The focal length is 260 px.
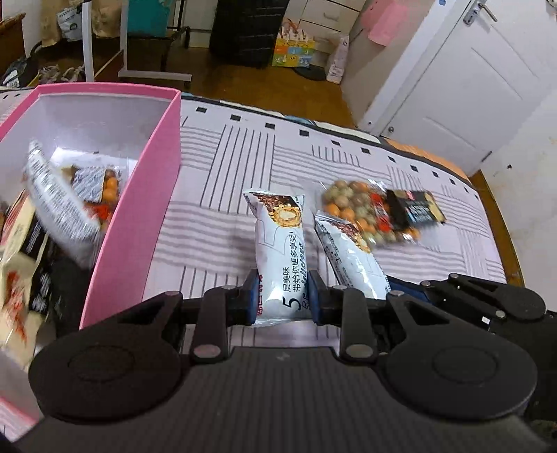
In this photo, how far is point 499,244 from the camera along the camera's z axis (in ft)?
3.876

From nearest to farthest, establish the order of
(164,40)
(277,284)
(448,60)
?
(277,284)
(448,60)
(164,40)

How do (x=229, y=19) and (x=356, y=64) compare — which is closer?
(x=229, y=19)

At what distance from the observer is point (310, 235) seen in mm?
288

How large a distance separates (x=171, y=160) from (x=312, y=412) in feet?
0.813

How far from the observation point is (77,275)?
0.138 meters

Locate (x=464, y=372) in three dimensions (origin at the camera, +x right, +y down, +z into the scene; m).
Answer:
(0.044, 0.038, 0.042)

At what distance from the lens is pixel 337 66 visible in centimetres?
142.1

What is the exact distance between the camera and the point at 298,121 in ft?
1.414

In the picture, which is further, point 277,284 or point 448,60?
point 448,60

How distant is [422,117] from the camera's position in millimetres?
1155

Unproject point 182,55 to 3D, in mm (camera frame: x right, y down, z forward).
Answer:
(-574, -924, 1222)

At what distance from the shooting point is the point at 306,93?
52.40 inches

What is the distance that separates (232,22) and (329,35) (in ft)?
2.103

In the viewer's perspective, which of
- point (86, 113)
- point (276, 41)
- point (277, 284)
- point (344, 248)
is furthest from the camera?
point (276, 41)

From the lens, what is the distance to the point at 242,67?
129.9 cm

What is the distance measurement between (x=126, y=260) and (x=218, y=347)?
0.131m

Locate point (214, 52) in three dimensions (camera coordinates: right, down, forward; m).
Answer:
(-0.376, -0.901, 1.205)

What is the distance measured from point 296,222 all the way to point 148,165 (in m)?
0.117

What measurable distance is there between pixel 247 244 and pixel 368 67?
1.325 m

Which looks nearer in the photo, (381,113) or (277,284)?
(277,284)

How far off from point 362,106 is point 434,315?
4.465ft

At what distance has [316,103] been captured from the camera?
130.9cm
